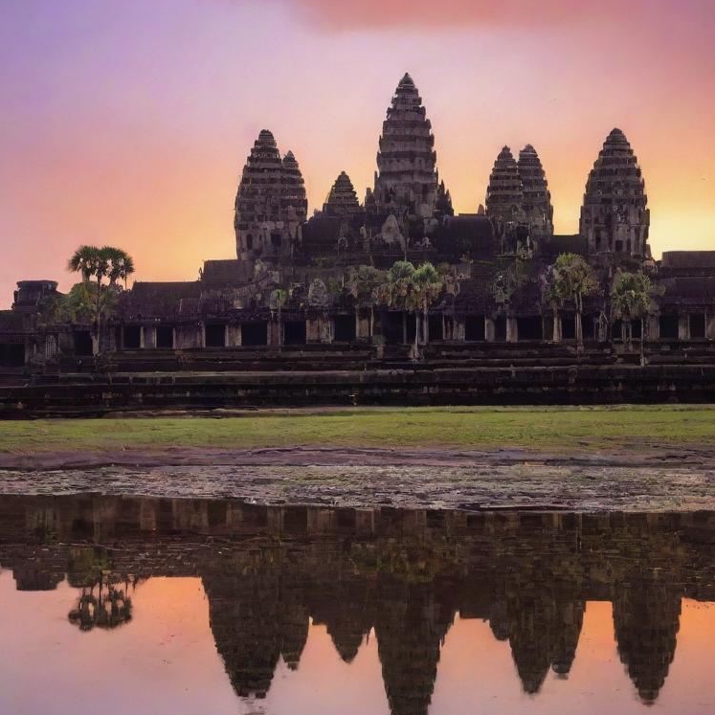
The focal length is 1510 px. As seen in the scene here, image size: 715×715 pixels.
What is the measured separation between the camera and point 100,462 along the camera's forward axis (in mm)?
28056

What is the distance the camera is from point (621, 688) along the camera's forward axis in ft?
36.7

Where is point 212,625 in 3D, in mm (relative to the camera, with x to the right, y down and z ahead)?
(-1270, 2339, 13266)

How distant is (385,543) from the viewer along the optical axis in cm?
1751

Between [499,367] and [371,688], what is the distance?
190ft

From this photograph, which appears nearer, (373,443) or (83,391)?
(373,443)

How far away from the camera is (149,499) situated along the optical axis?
73.6 ft

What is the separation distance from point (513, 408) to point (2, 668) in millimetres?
30333

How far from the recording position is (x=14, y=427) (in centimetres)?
3668

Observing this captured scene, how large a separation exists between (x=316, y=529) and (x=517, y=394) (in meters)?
24.7

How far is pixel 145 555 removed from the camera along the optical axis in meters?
17.1

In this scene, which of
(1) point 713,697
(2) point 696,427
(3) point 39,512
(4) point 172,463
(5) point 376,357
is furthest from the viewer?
(5) point 376,357

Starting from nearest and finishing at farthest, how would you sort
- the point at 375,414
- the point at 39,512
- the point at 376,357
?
the point at 39,512
the point at 375,414
the point at 376,357

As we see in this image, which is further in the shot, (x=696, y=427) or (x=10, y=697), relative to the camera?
(x=696, y=427)

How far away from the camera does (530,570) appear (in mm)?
15488

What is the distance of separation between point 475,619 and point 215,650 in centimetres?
243

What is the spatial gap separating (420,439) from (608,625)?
17982 mm

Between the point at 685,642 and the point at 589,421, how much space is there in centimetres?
2246

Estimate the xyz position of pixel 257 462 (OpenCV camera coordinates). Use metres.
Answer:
(-1.80, 1.90, 27.40)

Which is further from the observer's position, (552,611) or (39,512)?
(39,512)

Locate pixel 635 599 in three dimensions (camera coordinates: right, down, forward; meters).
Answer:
(2.59, 2.26, 14.12)

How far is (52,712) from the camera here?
421 inches

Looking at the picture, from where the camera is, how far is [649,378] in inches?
1677
